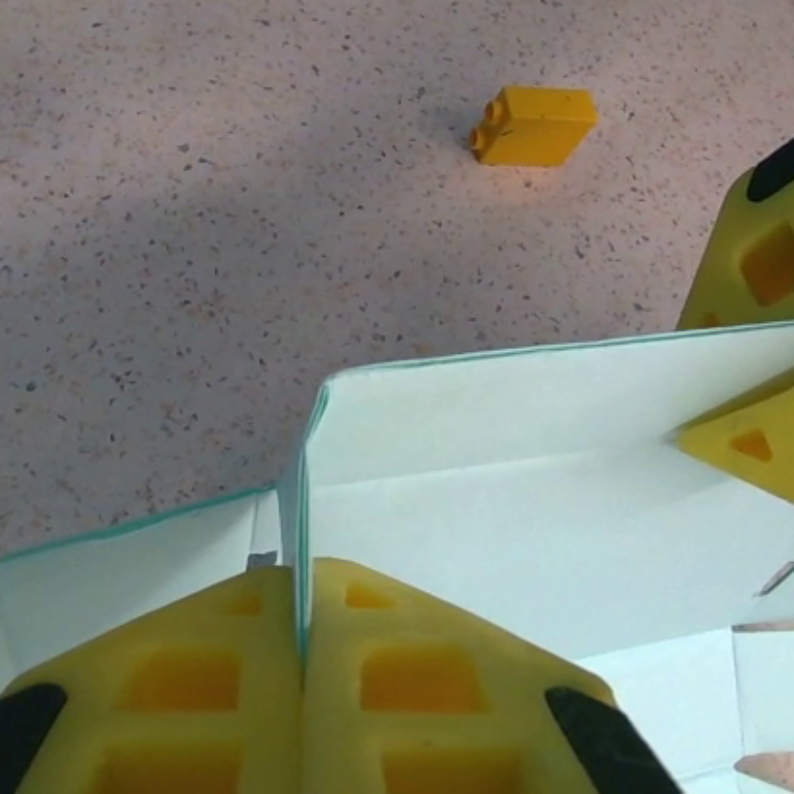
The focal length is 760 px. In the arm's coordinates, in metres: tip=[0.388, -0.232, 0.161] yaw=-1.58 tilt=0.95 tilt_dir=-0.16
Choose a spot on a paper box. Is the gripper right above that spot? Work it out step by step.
Paper box: pixel (545, 485)
Spot straight below the gripper: (205, 659)
Offset right in the picture ≈ 0.048 m
Offset up in the picture ≈ 0.023 m
Picture right, in the arm's axes = (cos(yaw), sin(yaw)) = (cos(-1.58), sin(-1.58)) = (-0.009, -1.000)
Picture up, in the arm's axes = (-sin(yaw), cos(yaw)) = (1.000, -0.009)
Move = offset right × picture right + offset up × picture up = 0.048 × (-0.009, -1.000) + 0.023 × (1.000, -0.009) = (0.023, -0.048) m
New position = tip + move = (0.388, -0.232) + (0.023, -0.048) = (0.411, -0.280) m
Length of the move = √(0.023² + (-0.048)²) = 0.053 m
Lined up (within 0.02 m)? 0.053 ≥ 0.02, so no
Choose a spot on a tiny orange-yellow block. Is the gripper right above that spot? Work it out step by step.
Tiny orange-yellow block: pixel (535, 124)
Spot straight below the gripper: (205, 659)
Offset right in the picture ≈ 0.116 m
Offset up in the picture ≈ 0.193 m
Picture right, in the arm's axes = (cos(yaw), sin(yaw)) = (cos(-1.58), sin(-1.58)) = (-0.009, -1.000)
Picture up, in the arm's axes = (-sin(yaw), cos(yaw)) = (1.000, -0.009)
Move = offset right × picture right + offset up × picture up = 0.116 × (-0.009, -1.000) + 0.193 × (1.000, -0.009) = (0.192, -0.118) m
New position = tip + move = (0.388, -0.232) + (0.192, -0.118) = (0.580, -0.350) m
Length of the move = √(0.192² + (-0.118)²) = 0.225 m
Lined up (within 0.02 m)? 0.225 ≥ 0.02, so no
